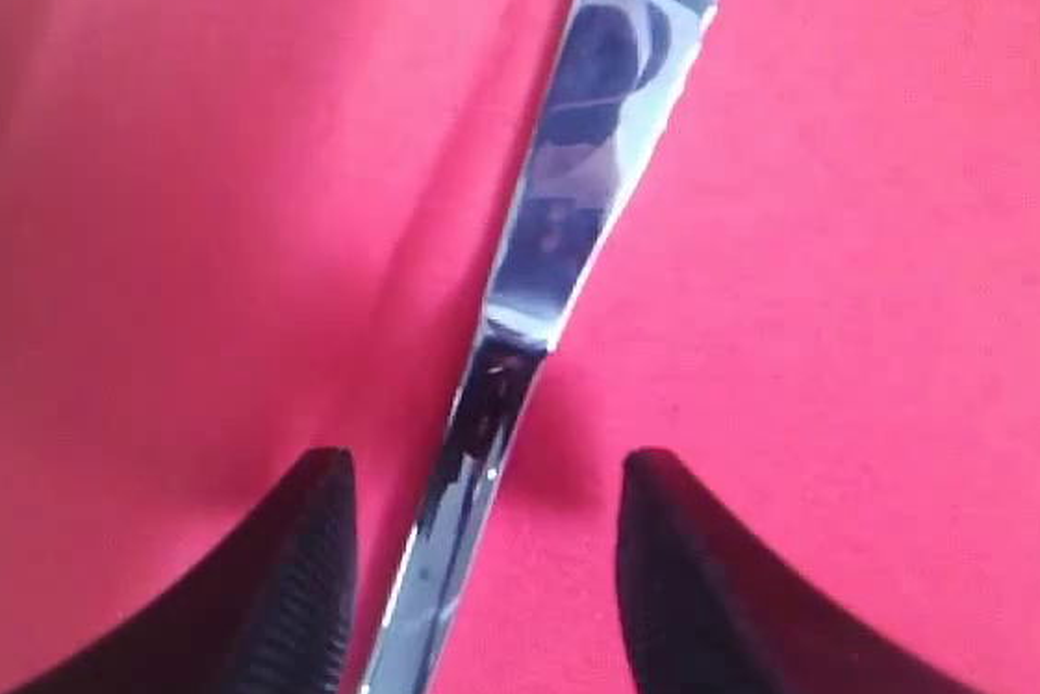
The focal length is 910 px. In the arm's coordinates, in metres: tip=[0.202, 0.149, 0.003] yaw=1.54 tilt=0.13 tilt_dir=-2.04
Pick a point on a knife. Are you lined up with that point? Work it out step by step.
Knife: at (608, 167)
Spot straight below the gripper: (503, 470)
Error right in the image ≈ 0.013 m
Error up in the image ≈ 0.043 m
Image right, in the arm's axes = (cos(yaw), sin(yaw)) = (cos(1.54), sin(1.54)) = (0.031, 1.000)
Image up, in the arm's axes = (-sin(yaw), cos(yaw)) = (-1.000, 0.031)
Move = error right × image right + error up × image up = 0.013 × (0.031, 1.000) + 0.043 × (-1.000, 0.031) = (-0.043, 0.014) m
Goal = tip + move = (0.202, 0.149) + (-0.043, 0.014) = (0.159, 0.163) m
Distance to move = √((-0.043)² + 0.014²) = 0.045 m
Lined up (within 0.02 m)? 0.045 ≥ 0.02, so no
